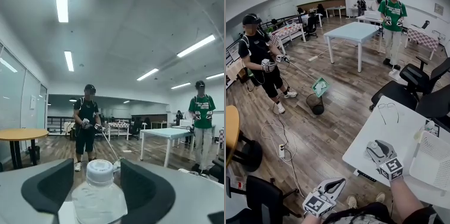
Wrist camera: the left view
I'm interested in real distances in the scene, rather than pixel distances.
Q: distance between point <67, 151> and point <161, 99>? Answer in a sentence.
I'd say 6.6m.
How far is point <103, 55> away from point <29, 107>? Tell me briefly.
About 3.6m, straight-line.
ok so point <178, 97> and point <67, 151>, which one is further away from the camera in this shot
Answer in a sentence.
Point <178, 97> is further away.
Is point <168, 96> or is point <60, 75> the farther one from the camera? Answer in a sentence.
I'd go with point <168, 96>.
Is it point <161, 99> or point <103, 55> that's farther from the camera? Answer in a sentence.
The more distant is point <161, 99>.
